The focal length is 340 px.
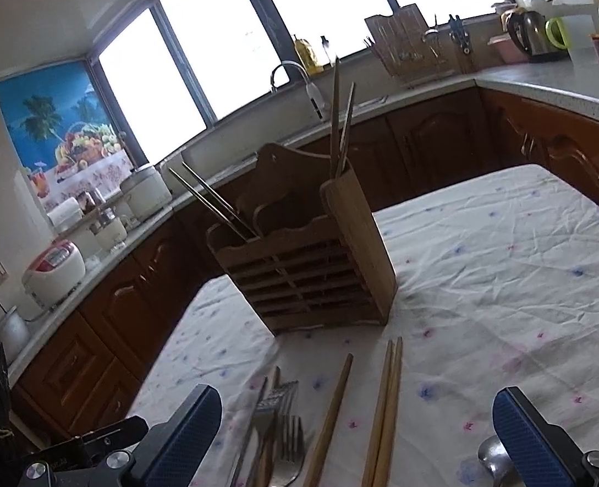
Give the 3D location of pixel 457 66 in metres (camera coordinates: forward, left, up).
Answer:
(1.287, -0.678, 0.845)

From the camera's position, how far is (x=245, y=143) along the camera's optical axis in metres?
1.924

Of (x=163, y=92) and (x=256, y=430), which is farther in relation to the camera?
(x=163, y=92)

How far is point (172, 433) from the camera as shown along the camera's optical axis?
79mm

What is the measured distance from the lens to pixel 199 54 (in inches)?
74.47

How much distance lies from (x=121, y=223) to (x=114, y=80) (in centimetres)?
131.7

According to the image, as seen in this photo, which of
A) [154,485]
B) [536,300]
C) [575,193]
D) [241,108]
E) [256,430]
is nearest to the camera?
[154,485]

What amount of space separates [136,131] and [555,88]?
8.289 ft

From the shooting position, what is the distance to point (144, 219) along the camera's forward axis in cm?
184.6

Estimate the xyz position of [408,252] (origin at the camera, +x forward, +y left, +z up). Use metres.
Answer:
(0.377, -0.126, -0.009)

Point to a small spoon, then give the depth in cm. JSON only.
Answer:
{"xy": [491, 463], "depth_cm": 13.7}

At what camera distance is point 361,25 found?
5.194ft

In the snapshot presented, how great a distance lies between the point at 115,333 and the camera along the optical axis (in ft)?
3.627

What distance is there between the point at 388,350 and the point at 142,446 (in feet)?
0.741

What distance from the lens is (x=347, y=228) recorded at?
271mm

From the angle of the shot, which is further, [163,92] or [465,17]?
[163,92]

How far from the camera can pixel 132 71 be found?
2.019m

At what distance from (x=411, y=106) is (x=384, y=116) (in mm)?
105

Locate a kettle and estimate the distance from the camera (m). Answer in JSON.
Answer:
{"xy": [534, 35], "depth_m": 0.880}

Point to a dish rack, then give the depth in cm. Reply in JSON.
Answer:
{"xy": [403, 45], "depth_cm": 129.9}

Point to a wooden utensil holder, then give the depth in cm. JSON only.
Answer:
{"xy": [308, 266], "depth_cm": 30.2}
